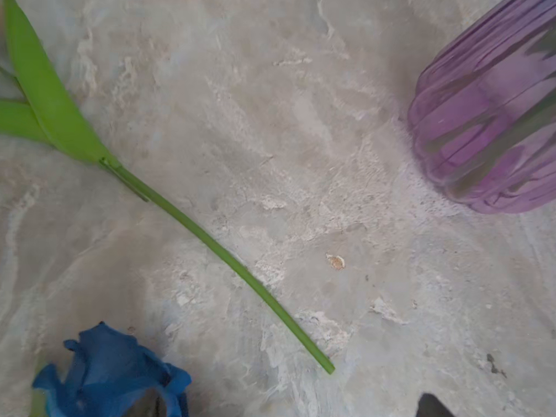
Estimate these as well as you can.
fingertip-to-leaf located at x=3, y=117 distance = 8 in
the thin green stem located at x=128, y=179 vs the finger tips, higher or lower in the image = higher
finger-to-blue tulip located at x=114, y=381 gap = 4 in
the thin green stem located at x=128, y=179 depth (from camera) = 8 in
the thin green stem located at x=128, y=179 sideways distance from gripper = left by 4 in
